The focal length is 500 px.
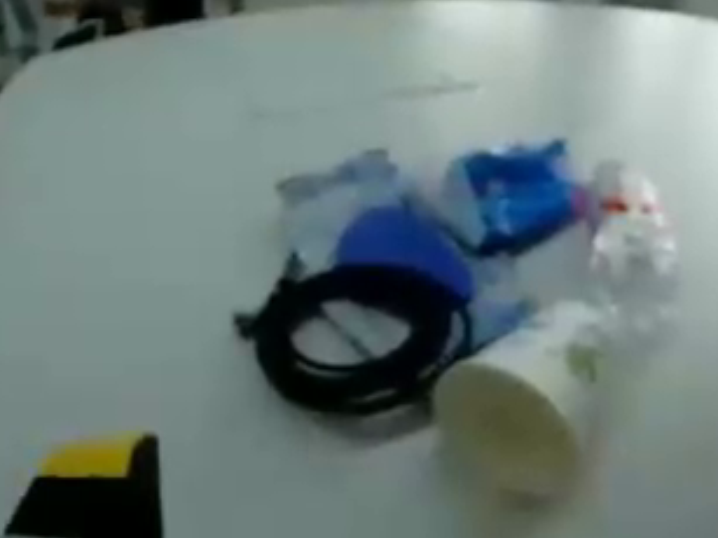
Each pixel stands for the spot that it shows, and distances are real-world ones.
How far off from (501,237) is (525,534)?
20.4cm

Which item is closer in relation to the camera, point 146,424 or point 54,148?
point 146,424

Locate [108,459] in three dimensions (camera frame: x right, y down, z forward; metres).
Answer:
(-0.057, 0.043, 0.095)

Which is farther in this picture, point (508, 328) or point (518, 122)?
point (518, 122)

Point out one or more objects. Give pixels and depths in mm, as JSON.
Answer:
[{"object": "cluttered table", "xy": [141, 197], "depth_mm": 411}]

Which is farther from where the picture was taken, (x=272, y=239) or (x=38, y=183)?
(x=38, y=183)

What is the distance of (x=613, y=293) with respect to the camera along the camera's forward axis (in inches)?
12.11

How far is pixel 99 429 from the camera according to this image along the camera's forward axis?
23.8 cm

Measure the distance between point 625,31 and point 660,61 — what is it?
28.4cm

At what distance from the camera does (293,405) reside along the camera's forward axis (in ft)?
0.834

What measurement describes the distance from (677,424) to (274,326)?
0.234 meters

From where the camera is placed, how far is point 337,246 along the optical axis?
1.118ft

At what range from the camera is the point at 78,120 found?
1.850ft

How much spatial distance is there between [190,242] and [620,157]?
42.7 centimetres

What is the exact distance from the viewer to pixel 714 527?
0.569 feet

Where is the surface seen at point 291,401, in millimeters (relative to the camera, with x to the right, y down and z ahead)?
(-36, 68, 250)

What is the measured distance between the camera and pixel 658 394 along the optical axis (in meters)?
0.242

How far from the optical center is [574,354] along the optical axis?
0.651 ft
